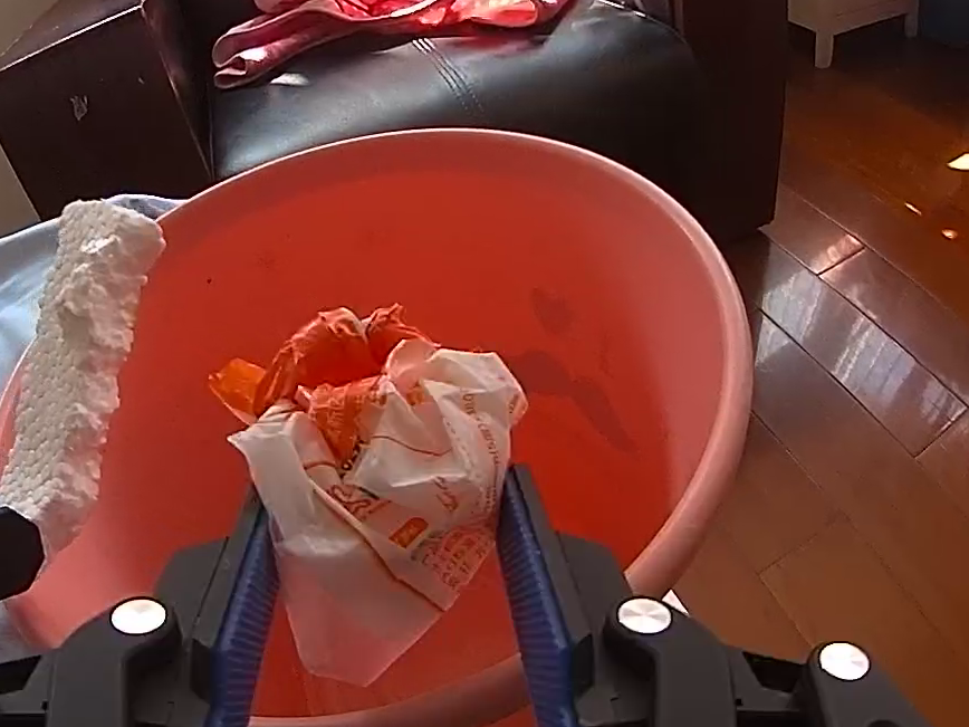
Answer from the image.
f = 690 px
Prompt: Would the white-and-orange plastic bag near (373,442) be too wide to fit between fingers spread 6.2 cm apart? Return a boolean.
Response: false

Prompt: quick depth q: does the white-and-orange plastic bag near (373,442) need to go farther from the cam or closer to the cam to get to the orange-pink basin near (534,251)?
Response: farther

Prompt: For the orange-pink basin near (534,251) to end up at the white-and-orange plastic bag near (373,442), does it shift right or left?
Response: left

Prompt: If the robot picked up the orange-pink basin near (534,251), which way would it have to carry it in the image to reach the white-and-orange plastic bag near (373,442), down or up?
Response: down

